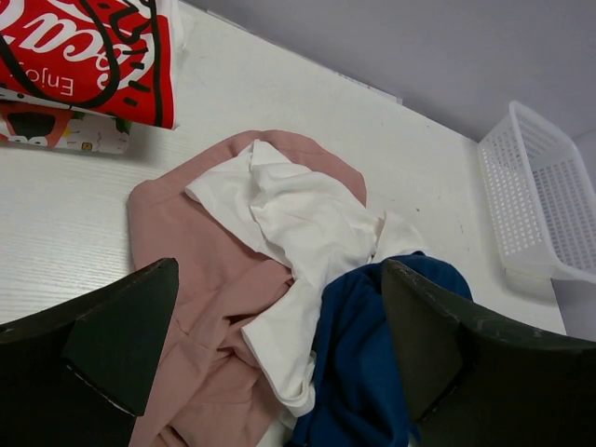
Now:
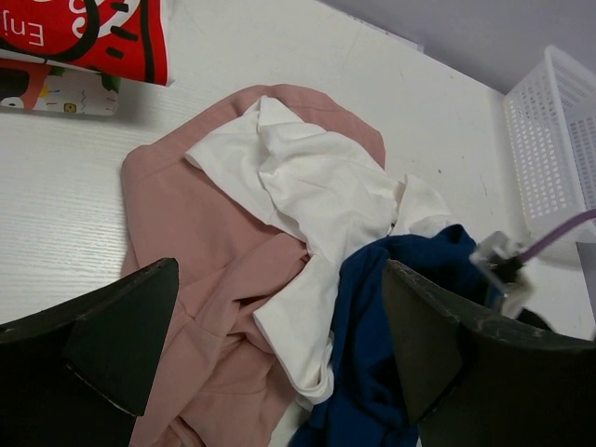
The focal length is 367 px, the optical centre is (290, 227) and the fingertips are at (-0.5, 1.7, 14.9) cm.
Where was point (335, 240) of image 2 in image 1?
[318, 267]
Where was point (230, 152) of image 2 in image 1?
[225, 187]
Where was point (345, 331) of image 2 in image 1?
[327, 351]
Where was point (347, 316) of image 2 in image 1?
[329, 336]
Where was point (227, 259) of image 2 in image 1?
[219, 282]
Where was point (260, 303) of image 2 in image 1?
[248, 320]
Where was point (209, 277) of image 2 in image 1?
[203, 297]
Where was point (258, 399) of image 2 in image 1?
[244, 409]
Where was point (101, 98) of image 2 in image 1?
[114, 138]
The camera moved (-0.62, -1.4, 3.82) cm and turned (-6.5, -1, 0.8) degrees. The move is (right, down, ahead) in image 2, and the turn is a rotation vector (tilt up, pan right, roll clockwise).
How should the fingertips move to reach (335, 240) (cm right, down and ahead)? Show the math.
Match in image 1: (318, 267)
Lens distortion: small
With the camera's turn undone = (318, 267) rotated by (6.5, 1, -0.8) degrees = (325, 225)
Shift in y = 225 - 240 = -15 px
Pixels from centre = 225 - 227 = -2 px
Depth = (focal length · move down - pixels from centre · move ahead) / shift = (367 · (-1.4) - (-2) · 3.82) / (-15) = (-513.8 - (-7.64)) / (-15) = -506.16 / (-15) = 33.7 cm
Right of the camera = (x - centre x) · depth / focal length = (335 - 290) · 33.7 / 367 = 4.1 cm
Down from the camera = (y - centre y) · depth / focal length = (240 - 227) · 33.7 / 367 = 1.2 cm
From the fingertips = (right, down, depth) - fingertips = (4.1, 1.2, 33.7) - (-0.5, 1.7, 14.9) = (4.6, -0.5, 18.8) cm
Is that point where the fingertips would close? no
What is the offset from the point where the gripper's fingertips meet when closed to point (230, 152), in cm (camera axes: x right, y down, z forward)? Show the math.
Match in image 1: (225, 187)
Lens distortion: small
With the camera's turn undone = (225, 187) rotated by (6.5, 1, -0.8) degrees = (230, 145)
Shift in y = 145 - 152 = -7 px, too small to triangulate
Depth ≈ 35.9 cm
Right of the camera = (x - centre x) · depth / focal length = (230 - 290) · 35.9 / 367 = -5.9 cm
Down from the camera = (y - centre y) · depth / focal length = (152 - 227) · 35.9 / 367 = -7.3 cm
From the fingertips = (right, down, depth) - fingertips = (-5.9, -7.3, 35.9) - (-0.5, 1.7, 14.9) = (-5.4, -9.0, 21.0) cm
Is that point where the fingertips would close? no
